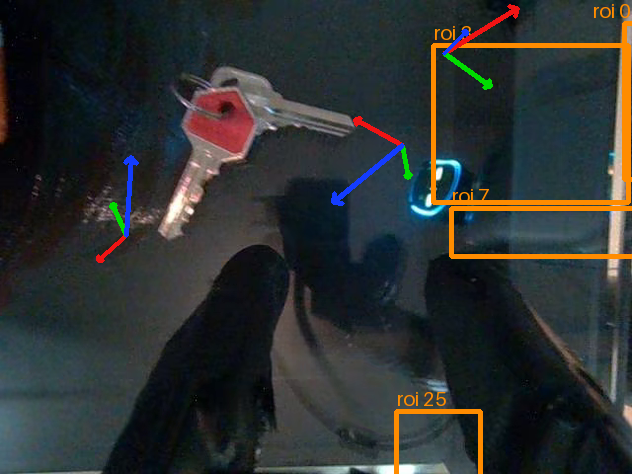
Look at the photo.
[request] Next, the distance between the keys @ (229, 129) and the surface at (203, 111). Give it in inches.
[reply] Estimated: 0.4 inches.
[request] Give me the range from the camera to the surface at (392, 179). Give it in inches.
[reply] Roughly 5.1 inches.
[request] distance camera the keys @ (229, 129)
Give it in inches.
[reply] Roughly 4.8 inches from the viewpoint.
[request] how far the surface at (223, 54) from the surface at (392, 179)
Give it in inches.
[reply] About 2.6 inches, straight-line.
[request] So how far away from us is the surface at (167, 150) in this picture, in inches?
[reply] Depth: 4.9 inches.
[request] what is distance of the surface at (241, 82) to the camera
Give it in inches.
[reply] Somewhere near 4.8 inches.
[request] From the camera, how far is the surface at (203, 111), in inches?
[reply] It's 4.8 inches away.
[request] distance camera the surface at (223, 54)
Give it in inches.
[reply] 4.7 inches from the camera.
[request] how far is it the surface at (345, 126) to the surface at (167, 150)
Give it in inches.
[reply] The distance is about 2.2 inches.
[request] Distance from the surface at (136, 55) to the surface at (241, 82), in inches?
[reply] Somewhere around 1.3 inches.
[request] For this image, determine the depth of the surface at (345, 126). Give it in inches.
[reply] Looks like 4.9 inches.
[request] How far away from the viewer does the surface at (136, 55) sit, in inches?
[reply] It's about 4.7 inches away.
